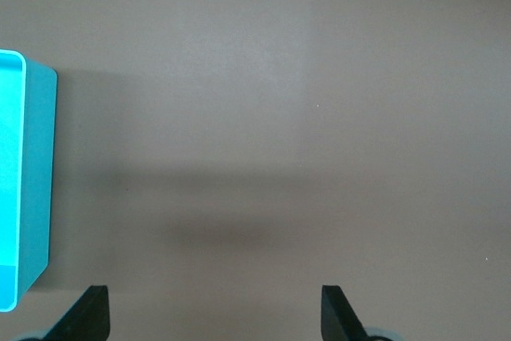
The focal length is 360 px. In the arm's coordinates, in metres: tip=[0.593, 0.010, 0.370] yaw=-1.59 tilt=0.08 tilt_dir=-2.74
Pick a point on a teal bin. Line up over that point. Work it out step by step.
Teal bin: at (39, 171)
Where the gripper would land: (223, 158)
Gap right in the picture ~ -0.243 m
Gap up in the picture ~ -0.003 m
Picture right, in the arm's axes = (cos(yaw), sin(yaw)) = (cos(-1.59), sin(-1.59)) = (-0.019, -1.000)
Picture up, in the arm's axes = (-sin(yaw), cos(yaw)) = (1.000, -0.019)
Move = gap right * picture right + gap up * picture up = -0.243 * (-0.019, -1.000) + (-0.003) * (1.000, -0.019) = (0.002, 0.243) m
Goal = tip + move = (0.593, 0.010) + (0.002, 0.243) = (0.595, 0.253) m
Length of the move = sqrt(0.002**2 + 0.243**2) = 0.243 m
Lined up before the move (within 0.02 m)? 0.243 >= 0.02, so no
